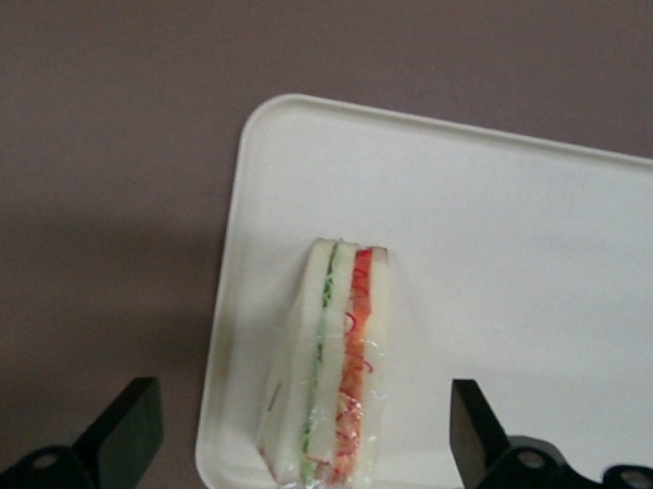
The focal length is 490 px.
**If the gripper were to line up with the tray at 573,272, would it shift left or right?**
Right.

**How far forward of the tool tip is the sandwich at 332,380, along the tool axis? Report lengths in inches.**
3 in.

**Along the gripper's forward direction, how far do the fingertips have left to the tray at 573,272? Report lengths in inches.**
7 in.

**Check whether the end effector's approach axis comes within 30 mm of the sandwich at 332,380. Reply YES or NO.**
NO.

